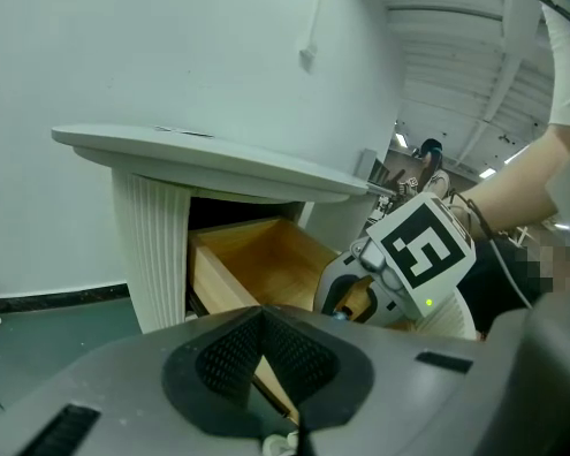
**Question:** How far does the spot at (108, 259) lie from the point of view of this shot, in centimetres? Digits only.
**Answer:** 49.4

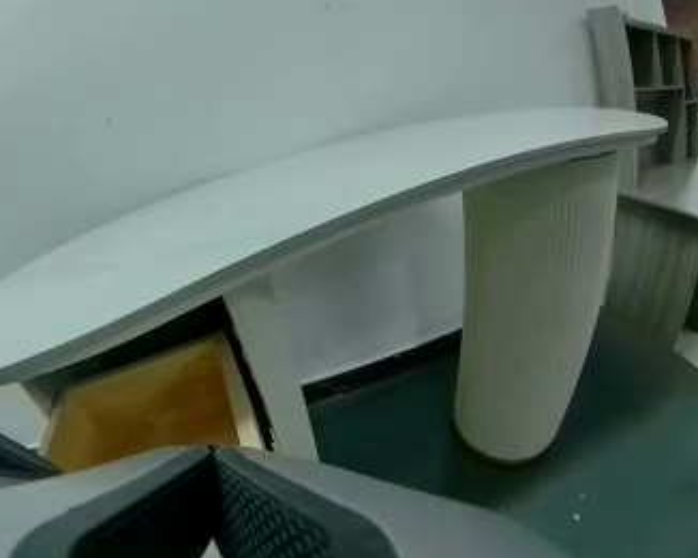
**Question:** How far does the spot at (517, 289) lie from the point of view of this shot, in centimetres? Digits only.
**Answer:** 62.6

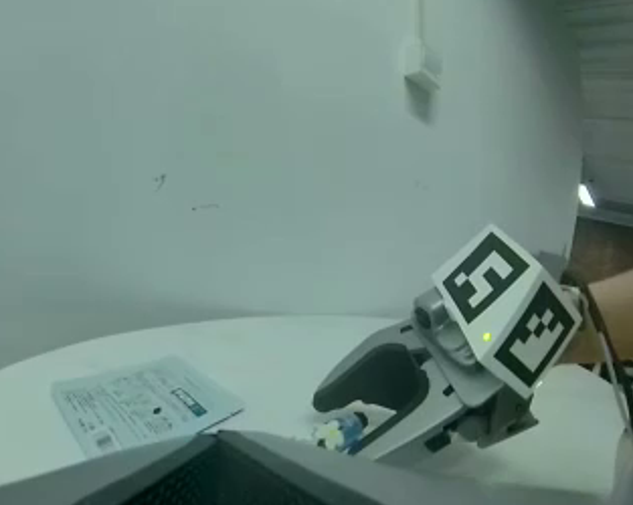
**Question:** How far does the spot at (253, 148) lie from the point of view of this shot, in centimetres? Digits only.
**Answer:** 48.8

